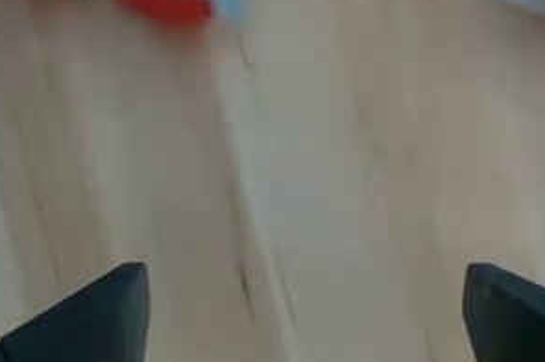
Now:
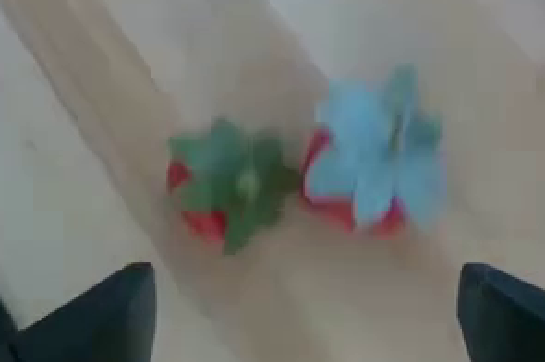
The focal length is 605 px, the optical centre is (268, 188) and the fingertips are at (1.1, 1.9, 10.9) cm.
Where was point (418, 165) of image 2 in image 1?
out of view
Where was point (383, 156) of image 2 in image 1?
out of view
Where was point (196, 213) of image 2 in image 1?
out of view
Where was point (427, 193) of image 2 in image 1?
[230, 4]
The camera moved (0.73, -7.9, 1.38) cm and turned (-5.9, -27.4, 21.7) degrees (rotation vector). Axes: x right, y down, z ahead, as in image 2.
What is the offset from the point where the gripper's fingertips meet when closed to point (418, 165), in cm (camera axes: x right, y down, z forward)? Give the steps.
Same point in image 1: out of view, so can't triangulate
Depth ~ 14.3 cm
Right of the camera = (x - centre x) * depth / focal length = (418 - 268) * 14.3 / 605 = 3.5 cm
Down from the camera = (y - centre y) * depth / focal length = (165 - 188) * 14.3 / 605 = -0.5 cm
Offset = (right, down, depth) - fingertips = (3.5, -0.5, 14.3) - (1.1, 1.9, 10.9) = (2.4, -2.4, 3.4) cm
Between the fingers? no
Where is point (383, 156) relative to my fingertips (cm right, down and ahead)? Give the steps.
Same point in image 1: out of view, so can't triangulate
Depth ~ 14.2 cm
Right of the camera = (x - centre x) * depth / focal length = (383 - 268) * 14.2 / 605 = 2.7 cm
Down from the camera = (y - centre y) * depth / focal length = (156 - 188) * 14.2 / 605 = -0.8 cm
Offset = (right, down, depth) - fingertips = (2.7, -0.8, 14.2) - (1.1, 1.9, 10.9) = (1.6, -2.7, 3.3) cm
Between the fingers? no
